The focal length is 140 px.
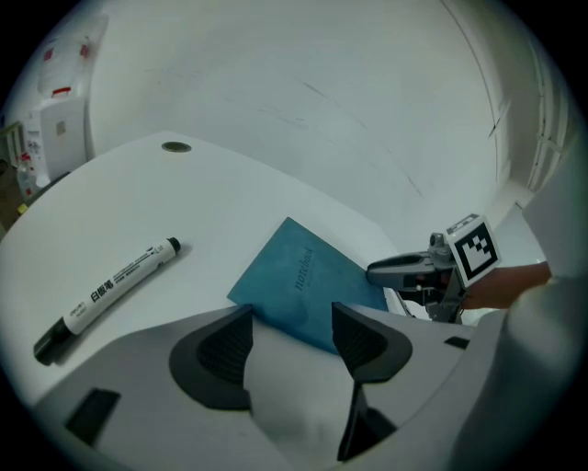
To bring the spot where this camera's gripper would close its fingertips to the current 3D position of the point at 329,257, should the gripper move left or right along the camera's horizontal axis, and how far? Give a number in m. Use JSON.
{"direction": "right", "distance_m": 0.044}

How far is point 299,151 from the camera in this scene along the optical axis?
0.534 meters

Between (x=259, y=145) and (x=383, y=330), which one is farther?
(x=259, y=145)

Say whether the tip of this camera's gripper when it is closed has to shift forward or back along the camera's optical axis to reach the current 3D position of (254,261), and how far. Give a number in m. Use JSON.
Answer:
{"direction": "forward", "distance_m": 0.032}

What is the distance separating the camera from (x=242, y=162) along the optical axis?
0.316 meters

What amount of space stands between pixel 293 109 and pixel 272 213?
489 millimetres

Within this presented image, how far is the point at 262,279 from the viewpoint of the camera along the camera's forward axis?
0.436ft

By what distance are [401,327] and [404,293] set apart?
0.176m

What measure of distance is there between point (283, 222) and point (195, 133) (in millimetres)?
580

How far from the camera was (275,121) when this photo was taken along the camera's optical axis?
17.56 inches

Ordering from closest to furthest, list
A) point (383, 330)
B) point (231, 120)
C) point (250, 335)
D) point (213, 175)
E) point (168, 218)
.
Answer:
point (383, 330) → point (250, 335) → point (168, 218) → point (213, 175) → point (231, 120)

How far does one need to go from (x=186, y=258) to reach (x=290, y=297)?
0.107 meters

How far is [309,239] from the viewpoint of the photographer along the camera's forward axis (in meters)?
0.199

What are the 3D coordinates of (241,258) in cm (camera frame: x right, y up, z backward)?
(-5.5, -2.3, -14.2)

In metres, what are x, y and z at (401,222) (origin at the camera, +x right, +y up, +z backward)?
(0.823, 0.108, -0.892)

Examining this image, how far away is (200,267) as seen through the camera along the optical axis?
0.368 ft

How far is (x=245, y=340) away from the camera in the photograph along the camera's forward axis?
0.307 feet

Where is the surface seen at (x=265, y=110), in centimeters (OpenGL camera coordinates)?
(-10.6, 47.4, -41.3)

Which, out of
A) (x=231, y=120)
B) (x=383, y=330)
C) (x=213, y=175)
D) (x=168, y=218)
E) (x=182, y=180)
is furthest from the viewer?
(x=231, y=120)

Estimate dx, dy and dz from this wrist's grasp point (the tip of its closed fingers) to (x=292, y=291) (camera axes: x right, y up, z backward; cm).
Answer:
(-0.9, -0.3, -2.7)

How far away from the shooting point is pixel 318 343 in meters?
0.109

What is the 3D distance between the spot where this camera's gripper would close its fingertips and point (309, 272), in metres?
0.049

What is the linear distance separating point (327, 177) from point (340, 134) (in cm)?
19.9

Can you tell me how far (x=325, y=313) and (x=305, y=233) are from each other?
113 mm

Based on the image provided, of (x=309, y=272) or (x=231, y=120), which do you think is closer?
(x=309, y=272)

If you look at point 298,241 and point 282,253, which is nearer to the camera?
point 282,253

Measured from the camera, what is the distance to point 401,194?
2.397 feet
